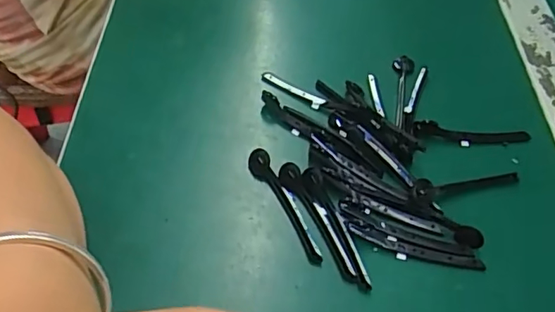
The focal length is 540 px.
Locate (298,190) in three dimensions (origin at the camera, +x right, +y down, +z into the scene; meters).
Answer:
(0.012, 0.019, 0.300)

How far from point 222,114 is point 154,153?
0.05 metres

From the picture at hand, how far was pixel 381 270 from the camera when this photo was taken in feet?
0.90

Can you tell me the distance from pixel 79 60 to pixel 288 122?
0.47 m

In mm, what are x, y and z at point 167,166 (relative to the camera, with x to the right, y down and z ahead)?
(-65, 6, 320)

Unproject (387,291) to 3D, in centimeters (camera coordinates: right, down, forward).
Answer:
(5.5, 6.8, 26.9)

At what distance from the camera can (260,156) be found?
12.00 inches

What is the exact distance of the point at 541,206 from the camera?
0.998 ft

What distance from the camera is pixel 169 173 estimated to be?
320mm

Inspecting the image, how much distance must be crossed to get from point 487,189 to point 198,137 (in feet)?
0.56

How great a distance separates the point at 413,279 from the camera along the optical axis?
27.3 centimetres

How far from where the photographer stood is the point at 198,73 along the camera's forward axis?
0.35 meters

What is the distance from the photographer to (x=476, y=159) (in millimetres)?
321

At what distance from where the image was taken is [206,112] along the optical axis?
0.33 meters

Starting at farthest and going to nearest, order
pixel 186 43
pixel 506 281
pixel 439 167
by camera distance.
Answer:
pixel 186 43
pixel 439 167
pixel 506 281

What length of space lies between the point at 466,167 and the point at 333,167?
0.08m

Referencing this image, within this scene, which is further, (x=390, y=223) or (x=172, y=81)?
(x=172, y=81)

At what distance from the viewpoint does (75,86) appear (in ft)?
2.40

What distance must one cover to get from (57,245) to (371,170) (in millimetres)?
179

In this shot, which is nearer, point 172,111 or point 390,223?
point 390,223

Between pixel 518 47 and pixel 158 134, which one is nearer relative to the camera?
pixel 158 134

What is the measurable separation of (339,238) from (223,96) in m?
0.12

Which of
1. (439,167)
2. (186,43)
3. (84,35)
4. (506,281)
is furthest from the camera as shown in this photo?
(84,35)
